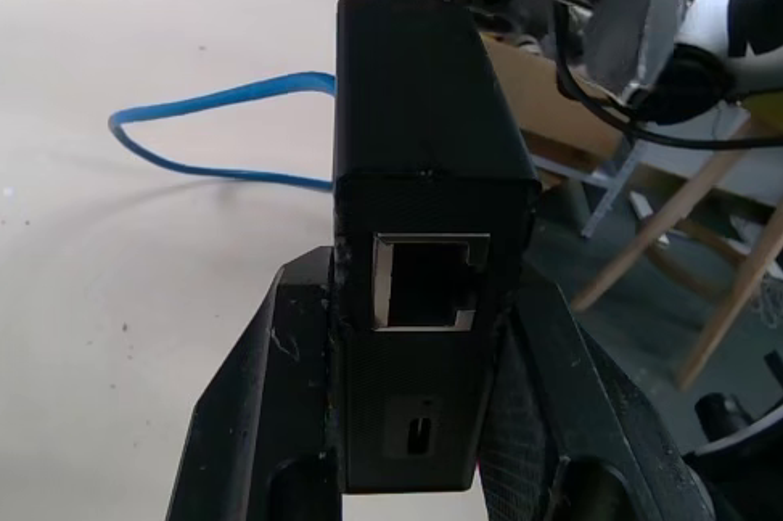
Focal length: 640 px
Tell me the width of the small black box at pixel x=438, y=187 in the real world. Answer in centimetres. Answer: 2.1 cm.
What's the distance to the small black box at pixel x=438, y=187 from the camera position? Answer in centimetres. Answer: 6.6 cm.
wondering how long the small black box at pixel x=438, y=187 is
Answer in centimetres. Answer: 7.2 cm.
